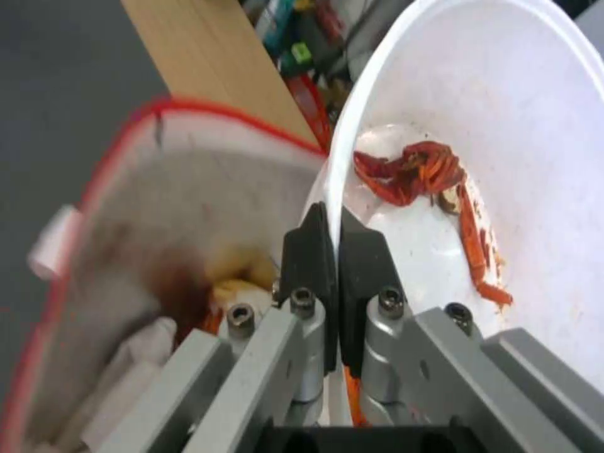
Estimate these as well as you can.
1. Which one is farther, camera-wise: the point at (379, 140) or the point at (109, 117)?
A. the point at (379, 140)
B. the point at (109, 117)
B. the point at (109, 117)
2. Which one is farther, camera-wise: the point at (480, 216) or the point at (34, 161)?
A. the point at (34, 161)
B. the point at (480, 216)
A. the point at (34, 161)
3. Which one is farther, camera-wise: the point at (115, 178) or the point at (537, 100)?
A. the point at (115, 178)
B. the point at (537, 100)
B. the point at (537, 100)
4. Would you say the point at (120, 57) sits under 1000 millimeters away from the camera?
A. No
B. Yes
B. Yes
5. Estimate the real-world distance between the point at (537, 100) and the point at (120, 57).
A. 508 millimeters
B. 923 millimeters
A. 508 millimeters
